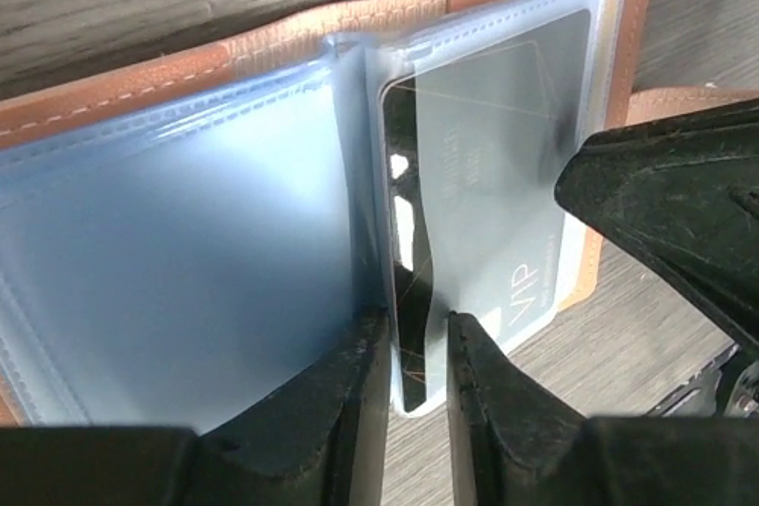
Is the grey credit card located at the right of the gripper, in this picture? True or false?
true
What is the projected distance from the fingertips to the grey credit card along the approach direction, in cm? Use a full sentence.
Ignoring sideways offset, the grey credit card is ahead of the fingertips along the gripper's pointing direction by 2.3 cm.
